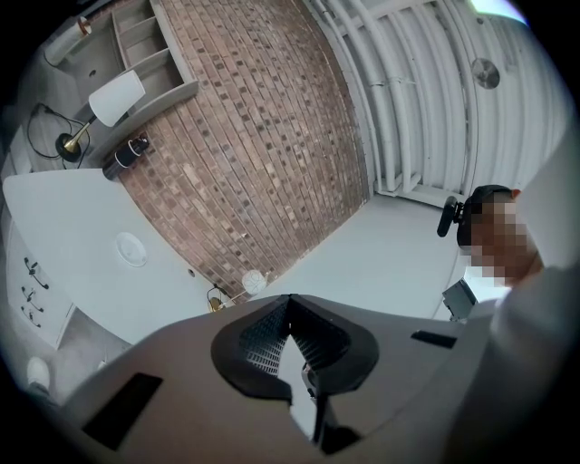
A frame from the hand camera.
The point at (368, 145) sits 124.5 centimeters from the camera.
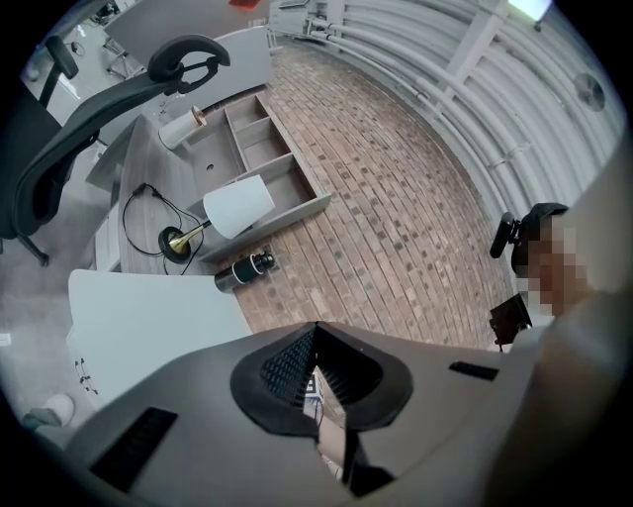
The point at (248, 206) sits 39.0 centimeters from the camera.
